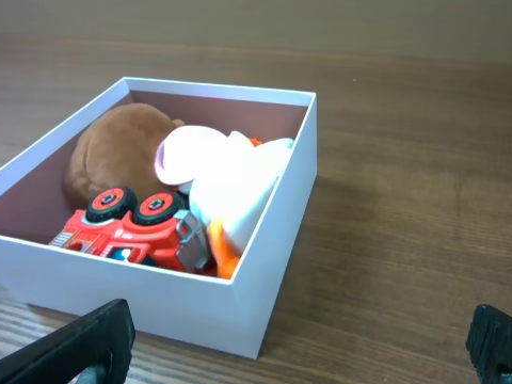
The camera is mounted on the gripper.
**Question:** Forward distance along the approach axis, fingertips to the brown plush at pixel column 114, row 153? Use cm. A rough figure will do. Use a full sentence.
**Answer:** Along the tool axis, the brown plush at pixel column 114, row 153 sits beyond the tool tip by 18 cm.

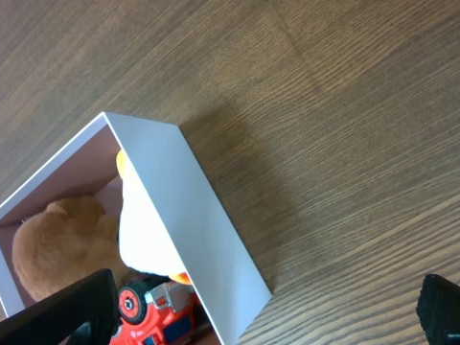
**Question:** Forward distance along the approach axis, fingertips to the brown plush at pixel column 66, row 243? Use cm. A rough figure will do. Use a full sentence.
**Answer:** Along the tool axis, the brown plush at pixel column 66, row 243 sits beyond the tool tip by 15 cm.

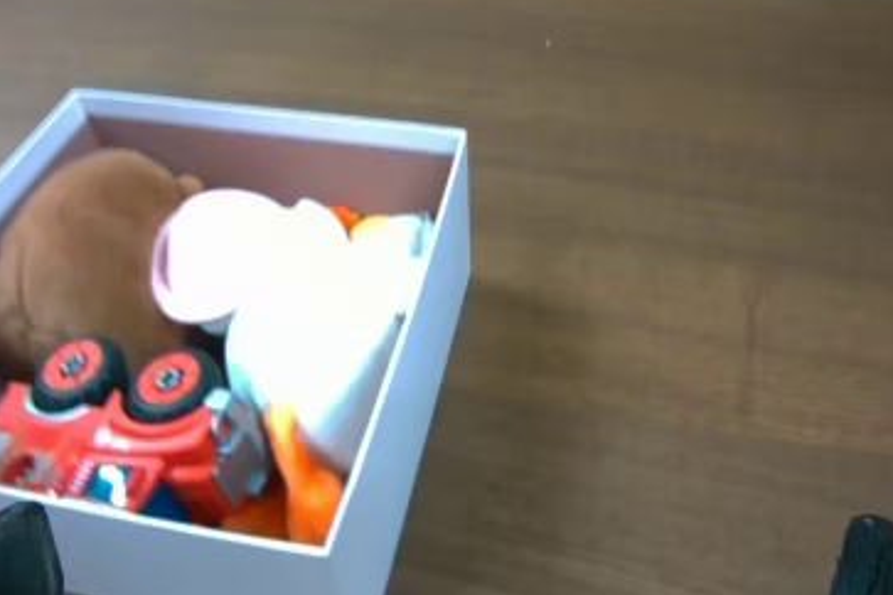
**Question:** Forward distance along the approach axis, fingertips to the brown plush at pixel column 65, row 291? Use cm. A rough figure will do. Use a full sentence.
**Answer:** Along the tool axis, the brown plush at pixel column 65, row 291 sits beyond the tool tip by 20 cm.

